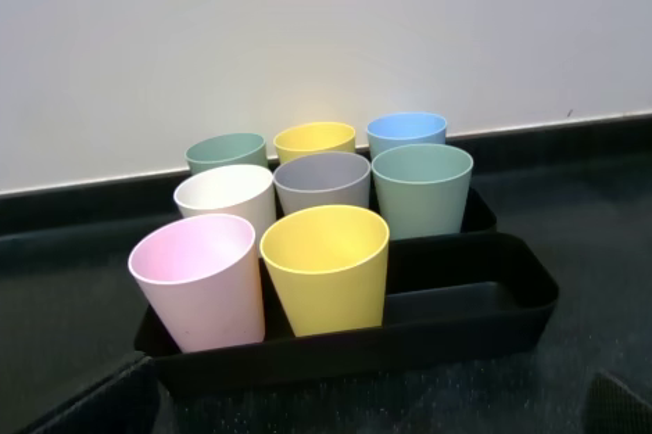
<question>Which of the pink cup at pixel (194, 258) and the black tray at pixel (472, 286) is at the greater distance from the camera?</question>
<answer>the black tray</answer>
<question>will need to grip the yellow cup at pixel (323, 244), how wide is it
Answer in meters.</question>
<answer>0.065 meters</answer>
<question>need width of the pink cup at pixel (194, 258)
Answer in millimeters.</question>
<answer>64 millimeters</answer>
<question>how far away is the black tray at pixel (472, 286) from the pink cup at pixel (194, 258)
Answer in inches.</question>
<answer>8.0 inches</answer>
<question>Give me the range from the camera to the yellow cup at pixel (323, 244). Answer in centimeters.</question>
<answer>30.0 centimeters</answer>
